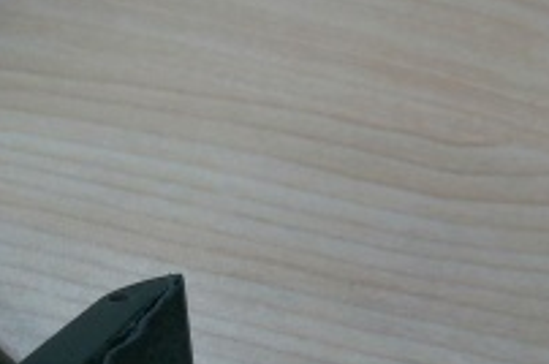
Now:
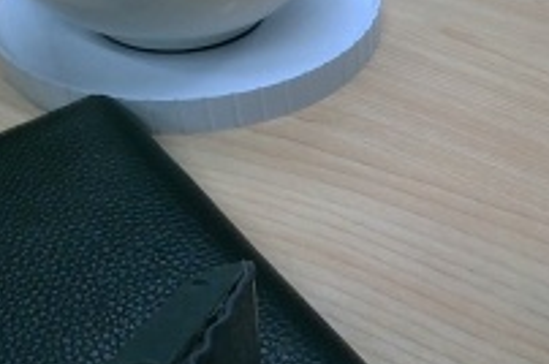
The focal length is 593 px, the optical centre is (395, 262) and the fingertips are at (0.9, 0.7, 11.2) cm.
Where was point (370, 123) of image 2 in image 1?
[44, 20]
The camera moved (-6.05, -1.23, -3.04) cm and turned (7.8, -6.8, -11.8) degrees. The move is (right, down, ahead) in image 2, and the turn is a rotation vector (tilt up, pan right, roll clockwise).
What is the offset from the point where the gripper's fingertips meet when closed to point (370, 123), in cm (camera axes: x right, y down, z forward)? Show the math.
In image 1: (44, 20)
Lens distortion: small
Without the rotation = (44, 20) rotated by (-7.8, 6.8, 11.8) degrees = (189, 67)
Shift in x = 189 - 370 = -181 px
Pixels from centre = 189 - 395 = -206 px
Depth = (focal length · move right - pixels from centre · move ahead) / shift = (593 · (-6.05) - (-206) · (-3.04)) / (-181) = (-3587.65 - 626.24) / (-181) = -4213.89 / (-181) = 23.3 cm
Right of the camera = (x - centre x) · depth / focal length = (370 - 395) · 23.3 / 593 = -1.0 cm
Down from the camera = (y - centre y) · depth / focal length = (123 - 262) · 23.3 / 593 = -5.5 cm
From the fingertips = (right, down, depth) - fingertips = (-1.0, -5.5, 23.3) - (0.9, 0.7, 11.2) = (-1.9, -6.2, 12.1) cm
Would the fingertips close on that exact spot? no
